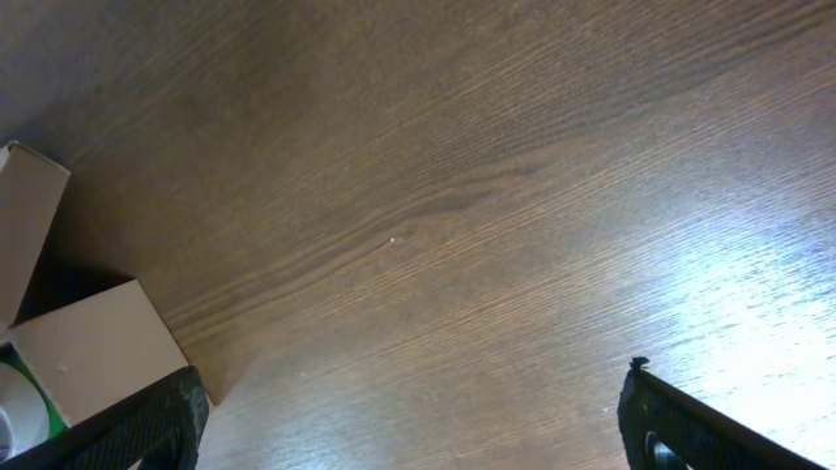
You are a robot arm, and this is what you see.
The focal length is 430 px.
Operator: Where does the white tape roll lie vertically with respect to the gripper's line of approach, according to the wrist camera?
Robot: The white tape roll is 19.7 cm down.
Operator: Should the end effector go left or right so it's aligned with the white tape roll?
Robot: Looks like left.
Operator: Along the gripper's pointing direction, would the white tape roll lie beyond a 9 cm advance? (yes/no)
Robot: Yes.
